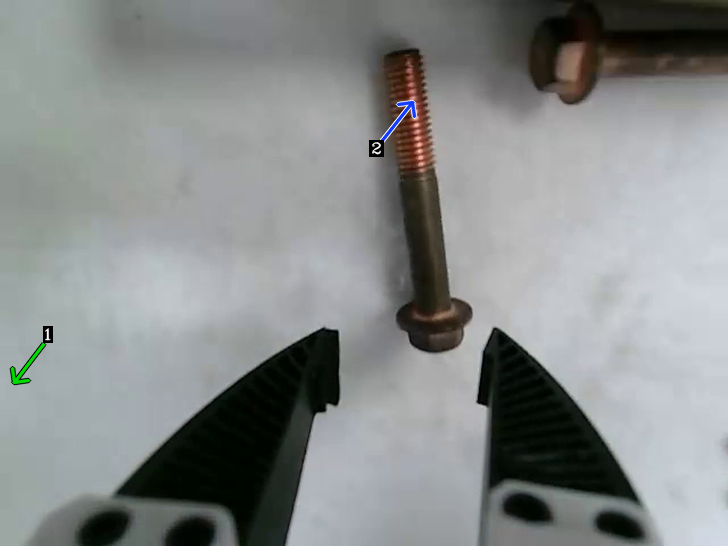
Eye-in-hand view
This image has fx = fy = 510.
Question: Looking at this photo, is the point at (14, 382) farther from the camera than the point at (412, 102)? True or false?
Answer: true

